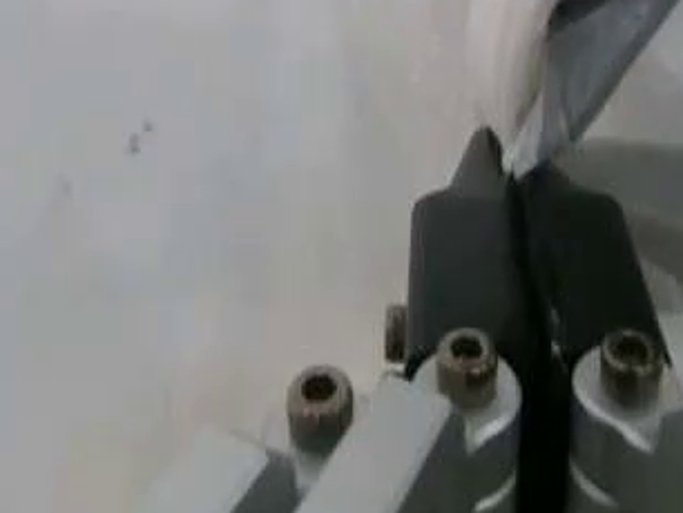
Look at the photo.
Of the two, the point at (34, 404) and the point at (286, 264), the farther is the point at (286, 264).
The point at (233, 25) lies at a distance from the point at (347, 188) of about 128 mm.
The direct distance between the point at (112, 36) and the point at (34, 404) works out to 144 mm.
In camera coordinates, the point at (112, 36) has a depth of 353 mm.
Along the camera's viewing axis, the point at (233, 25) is 393 mm out.
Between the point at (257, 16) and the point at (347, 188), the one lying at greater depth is the point at (347, 188).
